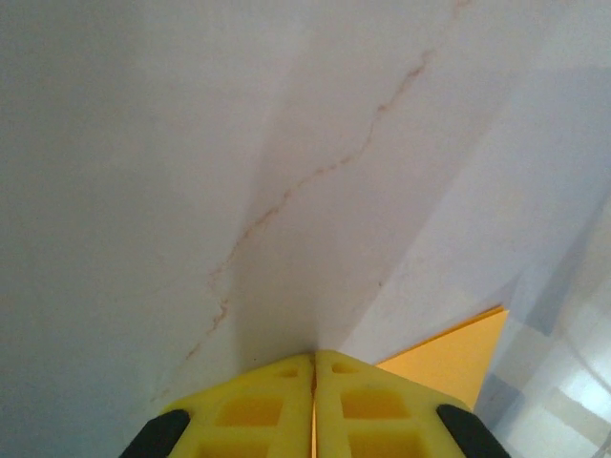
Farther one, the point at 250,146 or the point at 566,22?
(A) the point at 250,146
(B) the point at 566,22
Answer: B
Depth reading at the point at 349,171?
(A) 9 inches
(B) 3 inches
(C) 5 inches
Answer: B
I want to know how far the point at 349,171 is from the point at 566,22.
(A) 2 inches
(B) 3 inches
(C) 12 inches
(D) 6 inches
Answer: B
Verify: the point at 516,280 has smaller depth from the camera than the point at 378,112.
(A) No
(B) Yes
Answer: A
